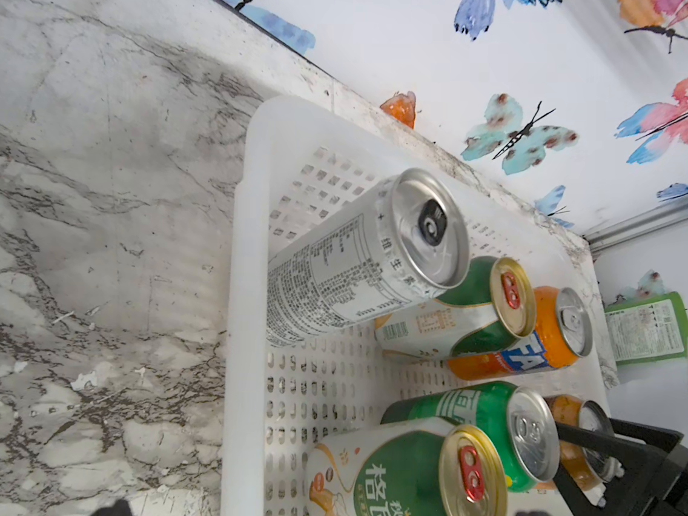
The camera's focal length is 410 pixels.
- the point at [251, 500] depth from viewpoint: 14 cm.
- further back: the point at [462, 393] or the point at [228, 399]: The point at [462, 393].
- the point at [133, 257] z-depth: 24 cm.
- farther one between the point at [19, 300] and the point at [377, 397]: The point at [377, 397].
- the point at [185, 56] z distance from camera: 32 cm.
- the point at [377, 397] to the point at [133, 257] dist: 21 cm.
